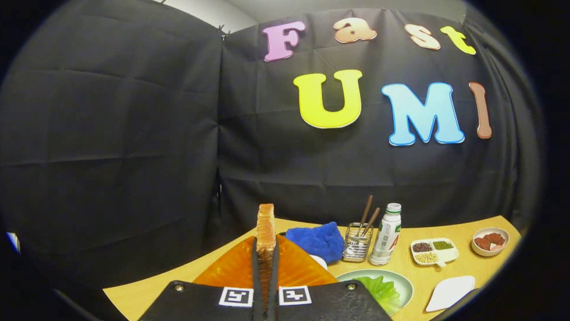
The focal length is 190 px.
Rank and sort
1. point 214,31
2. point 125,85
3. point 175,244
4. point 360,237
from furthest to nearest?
point 214,31, point 175,244, point 125,85, point 360,237

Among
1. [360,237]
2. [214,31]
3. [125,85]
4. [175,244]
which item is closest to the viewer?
[360,237]

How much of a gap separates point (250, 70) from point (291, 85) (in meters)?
0.304

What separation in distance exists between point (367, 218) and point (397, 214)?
0.377 meters

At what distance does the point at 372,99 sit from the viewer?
2.444 ft

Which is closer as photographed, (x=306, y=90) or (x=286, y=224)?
(x=286, y=224)

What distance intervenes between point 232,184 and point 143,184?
1.633ft

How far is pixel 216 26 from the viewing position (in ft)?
3.396

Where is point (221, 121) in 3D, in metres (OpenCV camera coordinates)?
(-0.371, -0.267, 1.065)

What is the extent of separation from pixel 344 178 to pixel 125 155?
3.049 feet

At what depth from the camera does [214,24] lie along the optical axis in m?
1.013

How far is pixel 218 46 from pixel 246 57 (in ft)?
0.857

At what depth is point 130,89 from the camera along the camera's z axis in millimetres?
564

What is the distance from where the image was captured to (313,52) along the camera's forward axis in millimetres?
871

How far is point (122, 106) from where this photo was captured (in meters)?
0.542

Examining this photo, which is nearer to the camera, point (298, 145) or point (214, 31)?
point (298, 145)

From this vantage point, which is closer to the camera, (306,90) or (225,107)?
(306,90)

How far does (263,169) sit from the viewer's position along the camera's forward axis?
3.140 feet

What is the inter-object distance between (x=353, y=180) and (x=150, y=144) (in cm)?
90.2

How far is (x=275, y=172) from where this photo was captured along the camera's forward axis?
36.48 inches

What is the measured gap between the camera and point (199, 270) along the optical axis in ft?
1.289

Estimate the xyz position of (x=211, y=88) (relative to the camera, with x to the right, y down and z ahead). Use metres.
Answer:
(-0.433, -0.496, 1.010)

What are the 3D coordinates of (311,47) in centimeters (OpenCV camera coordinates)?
(16.2, -71.5, 87.7)
